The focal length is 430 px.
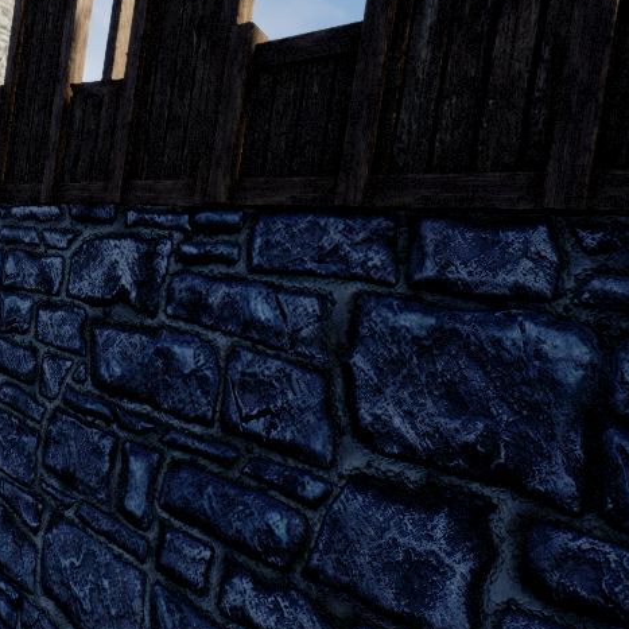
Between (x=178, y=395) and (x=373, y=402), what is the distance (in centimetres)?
144

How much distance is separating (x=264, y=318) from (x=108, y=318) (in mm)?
1517

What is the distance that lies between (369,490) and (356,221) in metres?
1.42

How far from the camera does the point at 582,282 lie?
1.75 metres

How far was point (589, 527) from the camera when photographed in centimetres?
166

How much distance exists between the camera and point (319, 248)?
245 cm

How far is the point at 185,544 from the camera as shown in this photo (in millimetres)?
2830

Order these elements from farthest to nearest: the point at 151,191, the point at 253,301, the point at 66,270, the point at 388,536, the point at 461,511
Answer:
1. the point at 66,270
2. the point at 151,191
3. the point at 253,301
4. the point at 388,536
5. the point at 461,511

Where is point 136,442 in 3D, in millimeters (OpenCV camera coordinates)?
(-1266, 922, 3152)

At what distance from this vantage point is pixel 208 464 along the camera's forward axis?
9.11ft

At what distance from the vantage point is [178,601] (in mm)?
2826

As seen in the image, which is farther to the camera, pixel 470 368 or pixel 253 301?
pixel 253 301

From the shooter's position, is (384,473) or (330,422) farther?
(330,422)

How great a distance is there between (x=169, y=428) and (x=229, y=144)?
1905 mm

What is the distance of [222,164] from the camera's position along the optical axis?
273 cm

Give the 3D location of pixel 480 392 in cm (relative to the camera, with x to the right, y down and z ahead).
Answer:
(76, 36, 193)

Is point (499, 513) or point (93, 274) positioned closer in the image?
point (499, 513)

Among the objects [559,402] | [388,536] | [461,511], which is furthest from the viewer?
[388,536]

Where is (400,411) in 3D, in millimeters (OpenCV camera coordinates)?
(436, 487, 2125)

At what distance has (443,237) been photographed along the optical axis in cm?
208

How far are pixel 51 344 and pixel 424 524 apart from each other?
338 cm

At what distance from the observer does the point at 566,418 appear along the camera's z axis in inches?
68.4

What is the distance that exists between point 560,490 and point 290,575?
1524 millimetres
